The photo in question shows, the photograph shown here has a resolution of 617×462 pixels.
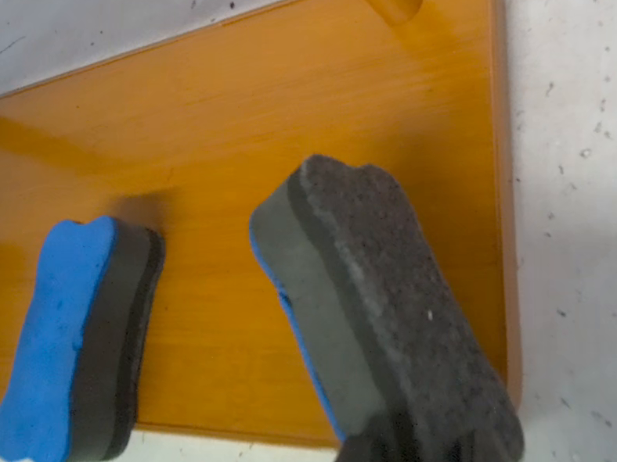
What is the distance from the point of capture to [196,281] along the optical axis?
0.632 ft

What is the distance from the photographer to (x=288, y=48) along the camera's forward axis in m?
0.19

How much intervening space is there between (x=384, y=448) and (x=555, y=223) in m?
0.07

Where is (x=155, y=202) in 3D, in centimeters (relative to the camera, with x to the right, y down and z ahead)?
(-5.5, -1.1, 21.4)

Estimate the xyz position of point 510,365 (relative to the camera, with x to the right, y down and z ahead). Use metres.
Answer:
(0.050, 0.031, 0.126)

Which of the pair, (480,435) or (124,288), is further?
(124,288)

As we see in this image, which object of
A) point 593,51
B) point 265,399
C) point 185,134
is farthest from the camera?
point 185,134

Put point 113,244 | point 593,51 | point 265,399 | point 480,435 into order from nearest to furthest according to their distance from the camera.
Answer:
1. point 480,435
2. point 593,51
3. point 265,399
4. point 113,244

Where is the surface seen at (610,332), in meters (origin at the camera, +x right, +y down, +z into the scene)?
(0.072, 0.023, 0.118)

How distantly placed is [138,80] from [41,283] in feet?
0.28

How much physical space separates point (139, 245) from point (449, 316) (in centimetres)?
11.8

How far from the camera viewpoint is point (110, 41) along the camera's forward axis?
0.910 ft

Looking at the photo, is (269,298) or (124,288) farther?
(124,288)

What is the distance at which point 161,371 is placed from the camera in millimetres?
194

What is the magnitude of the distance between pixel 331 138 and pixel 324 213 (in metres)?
0.06

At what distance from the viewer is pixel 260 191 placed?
7.19 inches

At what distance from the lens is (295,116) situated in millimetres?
180

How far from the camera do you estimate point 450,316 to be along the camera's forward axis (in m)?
0.12

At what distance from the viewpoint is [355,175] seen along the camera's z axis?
12.2cm

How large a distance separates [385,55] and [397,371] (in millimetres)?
99

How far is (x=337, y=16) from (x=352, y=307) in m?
0.11

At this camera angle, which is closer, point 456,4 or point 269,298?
point 456,4

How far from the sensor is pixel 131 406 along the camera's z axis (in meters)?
0.20
